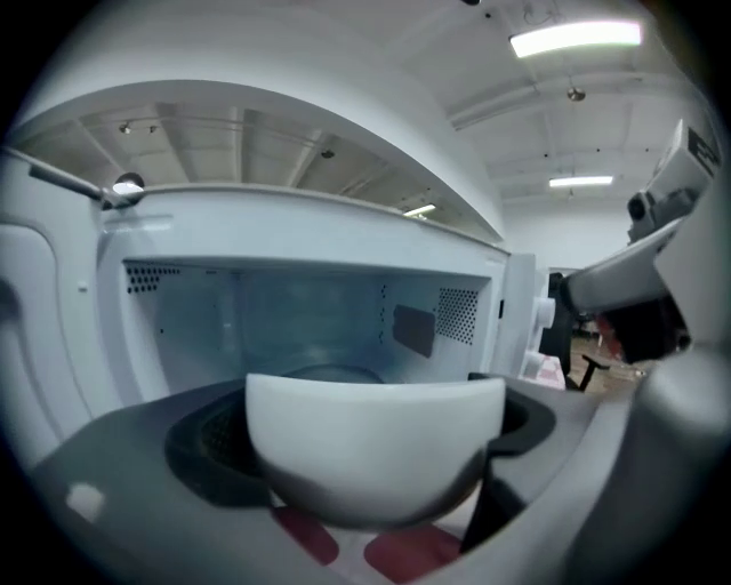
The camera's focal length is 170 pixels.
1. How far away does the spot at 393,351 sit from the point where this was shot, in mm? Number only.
331
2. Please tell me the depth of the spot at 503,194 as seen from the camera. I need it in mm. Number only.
3346
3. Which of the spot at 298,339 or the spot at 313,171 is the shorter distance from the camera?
spot at 298,339
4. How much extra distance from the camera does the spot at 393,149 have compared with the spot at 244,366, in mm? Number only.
990
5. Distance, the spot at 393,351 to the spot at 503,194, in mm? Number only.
5192
